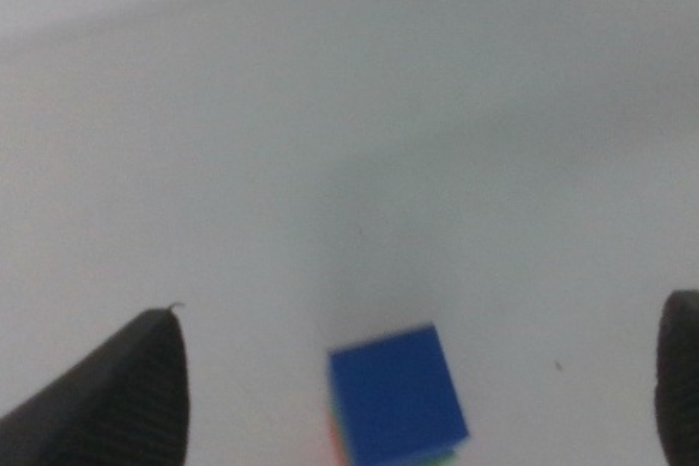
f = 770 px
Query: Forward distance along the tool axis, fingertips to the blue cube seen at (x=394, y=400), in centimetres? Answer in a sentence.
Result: The remaining forward travel before the fingers are even with the blue cube seen at (x=394, y=400) is 16.8 cm.
